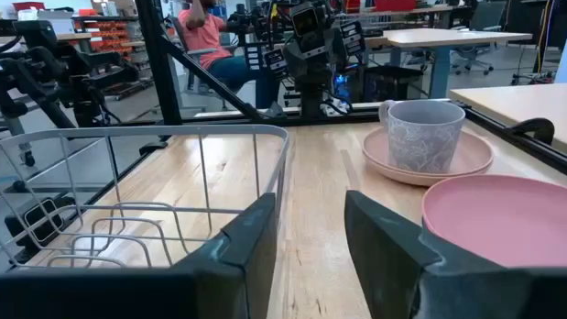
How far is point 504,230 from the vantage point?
0.332 metres

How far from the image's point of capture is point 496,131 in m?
0.582

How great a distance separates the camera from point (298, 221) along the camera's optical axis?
412 mm

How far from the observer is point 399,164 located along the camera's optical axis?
1.426 feet

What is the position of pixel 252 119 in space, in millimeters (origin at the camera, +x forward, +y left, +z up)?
(707, 74, 95)

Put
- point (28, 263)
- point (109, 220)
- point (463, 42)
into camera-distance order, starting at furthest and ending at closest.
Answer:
point (463, 42), point (109, 220), point (28, 263)

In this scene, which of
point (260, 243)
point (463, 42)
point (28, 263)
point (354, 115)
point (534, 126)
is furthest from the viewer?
point (463, 42)

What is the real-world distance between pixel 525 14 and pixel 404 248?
12.157ft

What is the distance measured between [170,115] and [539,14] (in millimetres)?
3341

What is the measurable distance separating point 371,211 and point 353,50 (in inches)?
21.43

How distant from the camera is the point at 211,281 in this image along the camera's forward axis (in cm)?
4.0

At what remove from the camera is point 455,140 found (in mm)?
414

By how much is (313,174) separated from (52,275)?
0.502m

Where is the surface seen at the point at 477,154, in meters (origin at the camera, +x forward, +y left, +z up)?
(0.454, -0.297, 0.008)

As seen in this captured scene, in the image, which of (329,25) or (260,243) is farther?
(329,25)

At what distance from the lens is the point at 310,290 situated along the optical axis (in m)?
0.299

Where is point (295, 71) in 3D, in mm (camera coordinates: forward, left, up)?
(580, -23, 172)

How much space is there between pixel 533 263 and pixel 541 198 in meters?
0.090

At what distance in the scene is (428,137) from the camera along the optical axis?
15.73 inches

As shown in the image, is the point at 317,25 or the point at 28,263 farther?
the point at 317,25

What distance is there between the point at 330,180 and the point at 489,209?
0.753 feet

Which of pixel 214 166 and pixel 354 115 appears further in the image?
pixel 354 115

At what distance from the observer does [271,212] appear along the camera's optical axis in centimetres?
8.8
